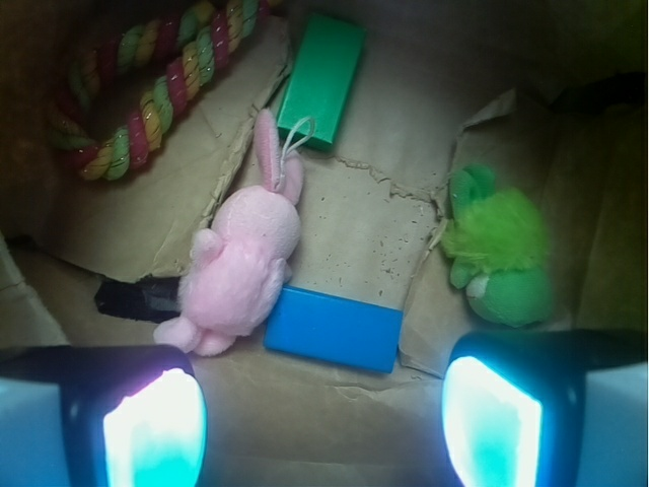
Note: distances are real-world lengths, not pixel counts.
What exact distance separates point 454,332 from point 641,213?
89 mm

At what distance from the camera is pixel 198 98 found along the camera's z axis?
6.69 inches

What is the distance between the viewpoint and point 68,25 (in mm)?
151

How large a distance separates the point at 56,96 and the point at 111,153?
1.60 inches

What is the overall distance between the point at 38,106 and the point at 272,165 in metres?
0.12

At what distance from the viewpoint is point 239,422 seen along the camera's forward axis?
14.6cm

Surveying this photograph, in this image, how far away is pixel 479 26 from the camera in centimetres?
15.7

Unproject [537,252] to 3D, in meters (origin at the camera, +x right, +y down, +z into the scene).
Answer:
(0.095, 0.002, 0.133)

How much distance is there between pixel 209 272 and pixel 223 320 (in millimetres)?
19

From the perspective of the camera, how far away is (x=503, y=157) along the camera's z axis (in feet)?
0.55

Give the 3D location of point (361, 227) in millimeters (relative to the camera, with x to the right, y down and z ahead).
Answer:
(27, -10, 170)

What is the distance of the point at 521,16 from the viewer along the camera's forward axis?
13.7cm

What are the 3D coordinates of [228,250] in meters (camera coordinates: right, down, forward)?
(-0.030, 0.001, 0.127)

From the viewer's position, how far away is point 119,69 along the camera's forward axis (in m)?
0.16

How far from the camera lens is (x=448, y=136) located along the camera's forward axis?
0.574ft

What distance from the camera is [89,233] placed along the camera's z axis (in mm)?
158

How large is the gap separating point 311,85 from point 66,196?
0.13m

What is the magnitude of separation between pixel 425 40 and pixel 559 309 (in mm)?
148
